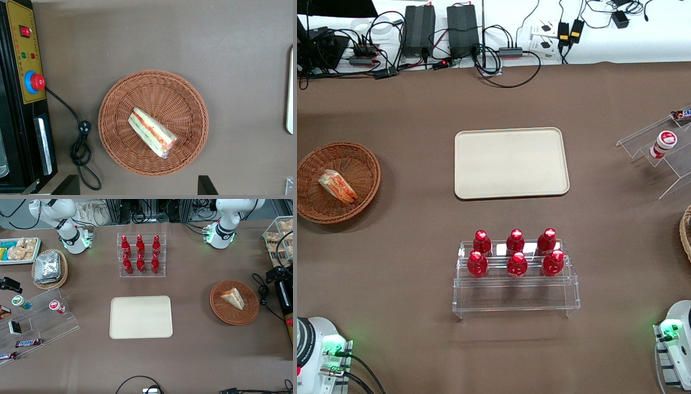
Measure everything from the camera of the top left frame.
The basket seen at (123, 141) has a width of 29.1 centimeters.
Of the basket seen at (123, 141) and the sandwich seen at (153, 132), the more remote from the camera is the basket.
